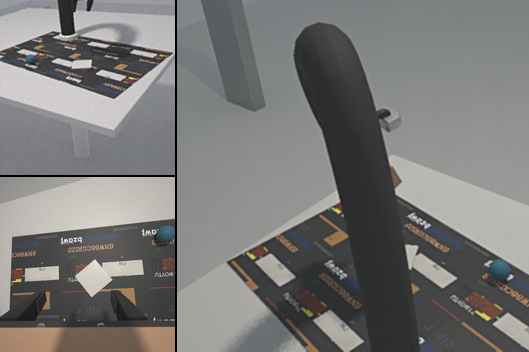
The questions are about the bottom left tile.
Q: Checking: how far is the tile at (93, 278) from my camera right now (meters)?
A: 0.304m
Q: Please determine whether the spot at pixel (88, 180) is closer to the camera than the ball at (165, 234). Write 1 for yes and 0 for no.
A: 0
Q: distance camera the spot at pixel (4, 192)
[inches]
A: 51.9in
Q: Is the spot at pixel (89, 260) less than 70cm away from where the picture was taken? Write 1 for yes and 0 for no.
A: 1
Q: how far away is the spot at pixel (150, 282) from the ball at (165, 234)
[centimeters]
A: 11.9cm
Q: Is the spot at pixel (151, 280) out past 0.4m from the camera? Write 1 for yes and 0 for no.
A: 0
